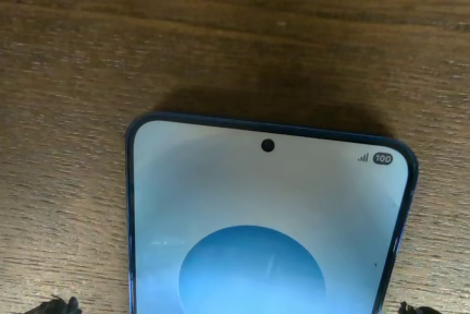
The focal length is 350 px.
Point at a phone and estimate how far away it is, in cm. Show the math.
Position in the image: (267, 202)
Opposite edges: (130, 252), (395, 252)
Apparent size = 395 - 130 = 265 px
Actual size ~ 7.7 cm
Distance from the camera = focal length * actual size / apparent size = 350 * 7.7 / 265 = 10.2 cm
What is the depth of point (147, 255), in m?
0.11
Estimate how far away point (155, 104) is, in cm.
10.0
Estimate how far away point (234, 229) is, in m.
0.10
